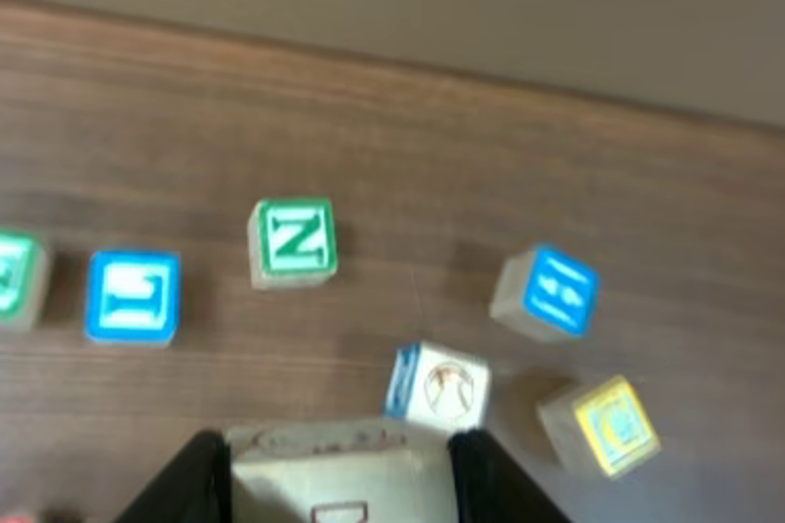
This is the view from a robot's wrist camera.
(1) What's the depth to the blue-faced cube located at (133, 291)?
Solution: Around 24.5 cm.
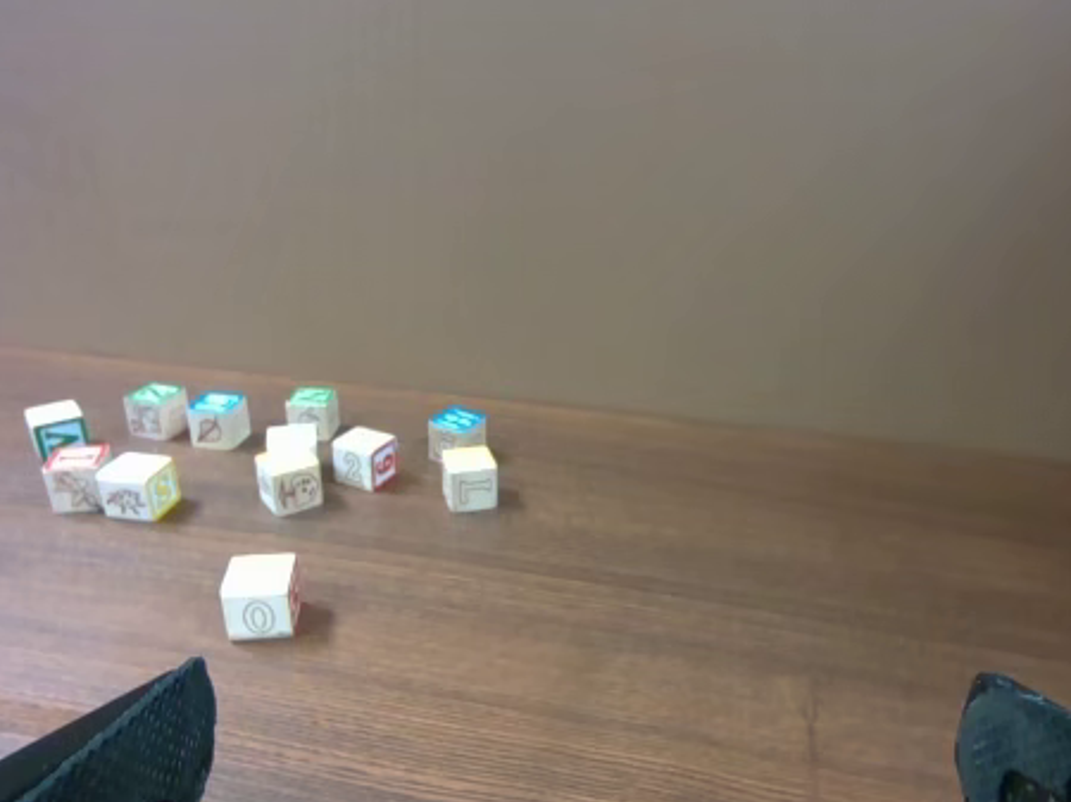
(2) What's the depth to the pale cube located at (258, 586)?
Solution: Around 36.0 cm.
